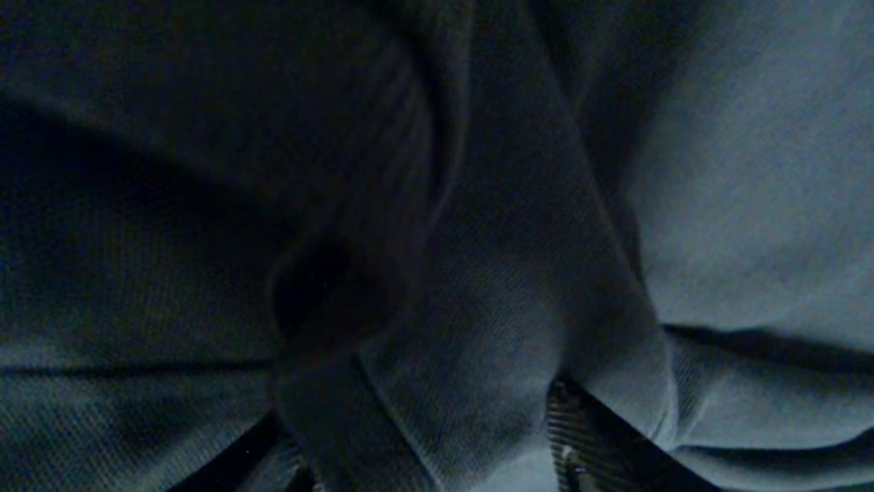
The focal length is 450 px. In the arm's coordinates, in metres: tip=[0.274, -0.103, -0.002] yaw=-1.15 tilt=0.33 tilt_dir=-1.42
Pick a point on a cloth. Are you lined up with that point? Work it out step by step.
Cloth: at (571, 171)
Going straight down, the gripper lands at: (436, 403)
Offset right in the image ≈ 0.030 m
Offset up in the image ≈ 0.047 m
Image right, in the arm's axes = (cos(yaw), sin(yaw)) = (cos(-1.15), sin(-1.15)) = (0.408, -0.913)
Image up, in the arm's axes = (-sin(yaw), cos(yaw)) = (0.913, 0.408)
Move = offset right * image right + offset up * image up = 0.030 * (0.408, -0.913) + 0.047 * (0.913, 0.408) = (0.055, -0.008) m
Target = tip + move = (0.274, -0.103) + (0.055, -0.008) = (0.329, -0.111) m
Length of the move = sqrt(0.055^2 + (-0.008)^2) = 0.056 m
Lined up (within 0.02 m)? 0.056 >= 0.02, so no
